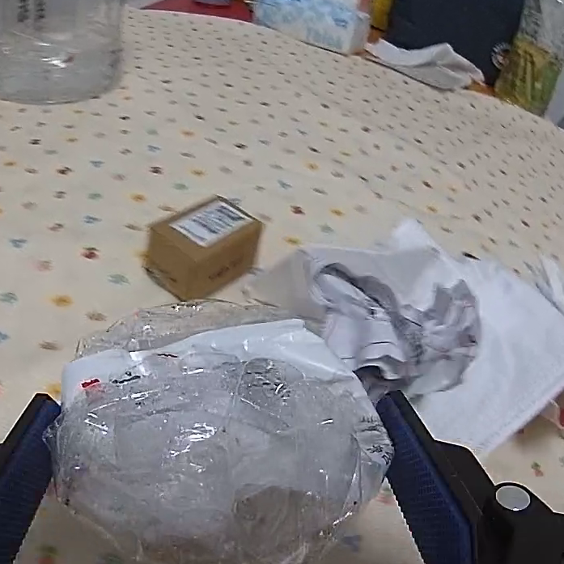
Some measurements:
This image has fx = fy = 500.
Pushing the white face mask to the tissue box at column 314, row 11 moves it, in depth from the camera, farther
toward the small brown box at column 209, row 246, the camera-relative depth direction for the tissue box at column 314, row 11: closer
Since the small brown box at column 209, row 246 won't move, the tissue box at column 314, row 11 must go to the left in the image to meet it.
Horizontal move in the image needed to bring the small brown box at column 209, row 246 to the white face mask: right.
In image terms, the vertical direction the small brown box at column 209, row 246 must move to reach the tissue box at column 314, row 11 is up.
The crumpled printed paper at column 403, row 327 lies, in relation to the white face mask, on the left side of it in the image.
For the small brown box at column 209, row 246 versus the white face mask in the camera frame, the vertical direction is up.
